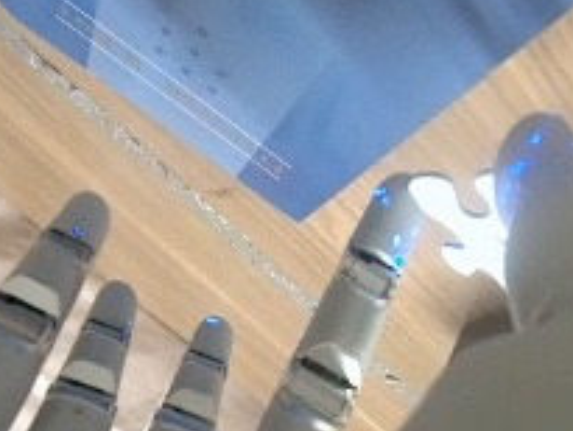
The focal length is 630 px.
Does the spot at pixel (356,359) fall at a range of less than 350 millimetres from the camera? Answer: yes
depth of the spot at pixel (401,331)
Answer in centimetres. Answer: 40.0
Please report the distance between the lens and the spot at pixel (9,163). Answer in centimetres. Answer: 49.6
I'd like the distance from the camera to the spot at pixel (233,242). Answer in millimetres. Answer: 414
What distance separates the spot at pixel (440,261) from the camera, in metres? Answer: 0.320
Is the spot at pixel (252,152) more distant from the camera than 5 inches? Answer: yes
